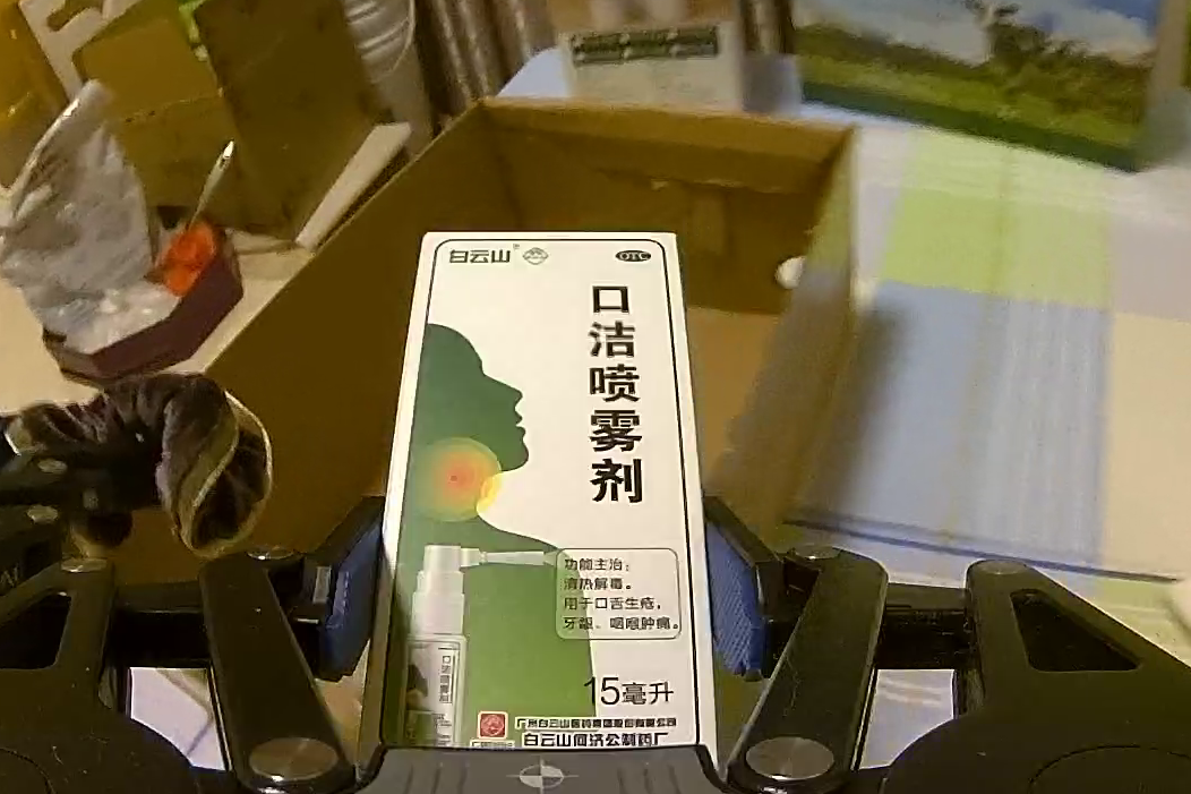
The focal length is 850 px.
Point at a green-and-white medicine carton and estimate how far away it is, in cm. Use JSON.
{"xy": [542, 492], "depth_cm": 13.3}
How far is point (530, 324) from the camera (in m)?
0.15
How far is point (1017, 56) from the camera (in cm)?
49.6
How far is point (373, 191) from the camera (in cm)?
141.0
